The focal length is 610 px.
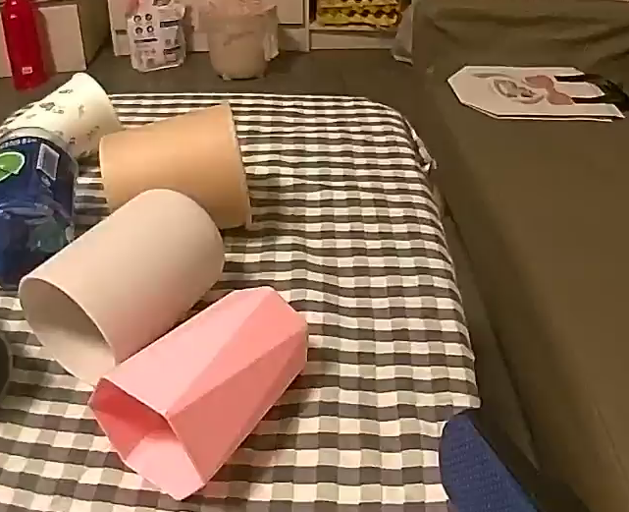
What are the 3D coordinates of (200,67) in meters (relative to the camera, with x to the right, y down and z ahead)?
(-0.371, -0.637, 1.950)

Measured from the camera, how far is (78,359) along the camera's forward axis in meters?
0.314

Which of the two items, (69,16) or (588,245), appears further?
(69,16)

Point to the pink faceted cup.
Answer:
(201, 391)

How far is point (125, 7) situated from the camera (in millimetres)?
1917

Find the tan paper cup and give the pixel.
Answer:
(176, 161)

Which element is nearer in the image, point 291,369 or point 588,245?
point 291,369

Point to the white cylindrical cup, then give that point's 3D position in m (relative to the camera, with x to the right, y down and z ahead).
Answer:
[121,276], at (-0.093, 0.010, 0.282)

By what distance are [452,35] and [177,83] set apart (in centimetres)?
100.2

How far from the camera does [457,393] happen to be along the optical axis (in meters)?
0.311

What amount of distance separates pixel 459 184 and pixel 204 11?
1214 millimetres

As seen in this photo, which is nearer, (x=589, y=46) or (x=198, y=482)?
(x=198, y=482)

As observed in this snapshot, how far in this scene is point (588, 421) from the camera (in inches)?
22.94

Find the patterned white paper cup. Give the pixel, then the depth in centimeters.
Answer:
[78, 106], 44.4 centimeters

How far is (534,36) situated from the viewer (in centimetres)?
117.4

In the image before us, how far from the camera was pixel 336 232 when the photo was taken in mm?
418

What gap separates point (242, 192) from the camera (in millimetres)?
368

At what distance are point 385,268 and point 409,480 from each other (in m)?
0.155

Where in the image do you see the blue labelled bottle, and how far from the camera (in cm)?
(23, 203), 32.5 cm

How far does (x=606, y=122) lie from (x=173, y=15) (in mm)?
1428

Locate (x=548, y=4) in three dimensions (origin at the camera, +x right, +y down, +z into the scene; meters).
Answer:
(0.530, -0.527, 1.171)

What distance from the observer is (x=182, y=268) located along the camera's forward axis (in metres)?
0.309
